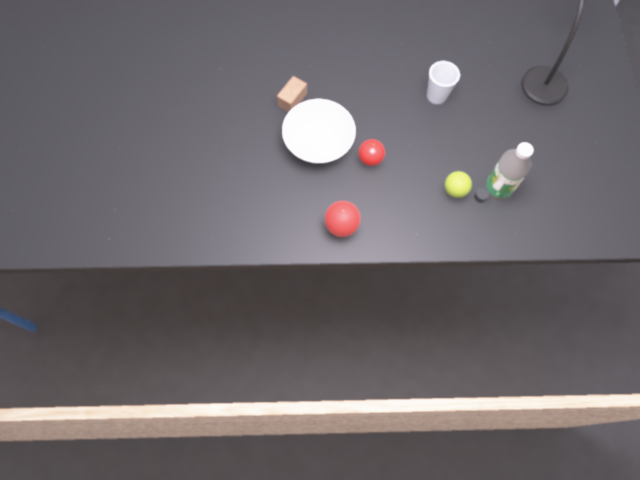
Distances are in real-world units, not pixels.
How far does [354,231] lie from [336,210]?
65 mm

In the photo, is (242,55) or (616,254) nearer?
(616,254)

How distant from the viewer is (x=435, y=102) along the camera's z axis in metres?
1.41

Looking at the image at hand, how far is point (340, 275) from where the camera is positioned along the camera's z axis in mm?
2081

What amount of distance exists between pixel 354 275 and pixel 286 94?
88.5 centimetres

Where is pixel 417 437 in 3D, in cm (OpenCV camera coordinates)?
(32.4, 65.5, 188.4)

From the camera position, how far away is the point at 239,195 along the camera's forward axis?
51.89 inches

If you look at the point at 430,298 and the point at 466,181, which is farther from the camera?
the point at 430,298

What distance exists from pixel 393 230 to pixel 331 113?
0.33 m

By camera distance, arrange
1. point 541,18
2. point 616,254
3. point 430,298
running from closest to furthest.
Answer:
point 616,254 → point 541,18 → point 430,298

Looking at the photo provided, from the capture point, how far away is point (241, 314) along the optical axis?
2.02 m

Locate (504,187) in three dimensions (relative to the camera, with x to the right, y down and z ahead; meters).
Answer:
(0.410, -0.117, 1.261)

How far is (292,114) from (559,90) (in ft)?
2.20

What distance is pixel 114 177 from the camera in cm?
132.9

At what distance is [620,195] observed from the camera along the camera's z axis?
1.33 m

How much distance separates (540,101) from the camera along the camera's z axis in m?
1.41

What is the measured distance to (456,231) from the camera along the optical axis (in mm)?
1295
